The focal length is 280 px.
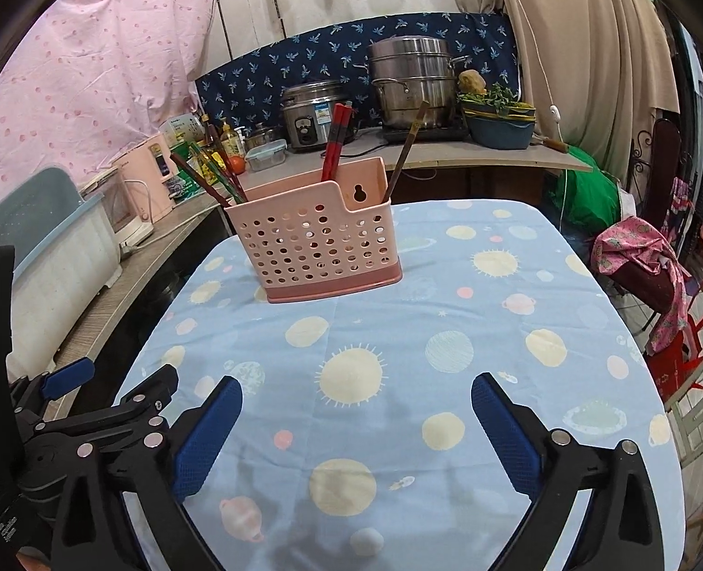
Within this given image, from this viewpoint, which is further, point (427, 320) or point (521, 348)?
point (427, 320)

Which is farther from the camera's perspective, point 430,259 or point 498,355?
point 430,259

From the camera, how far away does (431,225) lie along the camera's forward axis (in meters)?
0.453

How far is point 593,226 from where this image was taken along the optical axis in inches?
28.01

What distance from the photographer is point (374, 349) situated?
283 mm

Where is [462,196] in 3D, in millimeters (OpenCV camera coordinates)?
(344, -283, 818)

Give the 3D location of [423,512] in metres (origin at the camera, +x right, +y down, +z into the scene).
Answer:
(0.052, 0.164, 0.153)

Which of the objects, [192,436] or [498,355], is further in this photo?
[498,355]

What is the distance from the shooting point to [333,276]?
13.75 inches

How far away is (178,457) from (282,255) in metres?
0.289

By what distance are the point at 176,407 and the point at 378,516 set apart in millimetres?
254

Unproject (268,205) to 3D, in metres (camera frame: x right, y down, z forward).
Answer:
(-0.089, -0.086, 0.289)

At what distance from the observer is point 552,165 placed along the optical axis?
1.937 feet

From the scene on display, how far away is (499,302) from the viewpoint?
0.291m

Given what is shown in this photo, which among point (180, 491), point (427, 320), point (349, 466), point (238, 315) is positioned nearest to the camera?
point (180, 491)

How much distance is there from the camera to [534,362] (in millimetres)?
223

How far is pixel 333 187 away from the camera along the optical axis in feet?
0.913

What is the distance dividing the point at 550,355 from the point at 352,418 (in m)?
0.199

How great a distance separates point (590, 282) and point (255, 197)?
0.458m

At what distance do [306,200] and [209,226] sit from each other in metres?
0.584

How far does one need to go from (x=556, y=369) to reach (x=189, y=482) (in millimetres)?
287

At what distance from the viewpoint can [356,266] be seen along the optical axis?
1.139ft

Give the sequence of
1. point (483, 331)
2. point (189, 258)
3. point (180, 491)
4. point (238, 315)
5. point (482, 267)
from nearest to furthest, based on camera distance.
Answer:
point (180, 491) < point (483, 331) < point (482, 267) < point (238, 315) < point (189, 258)
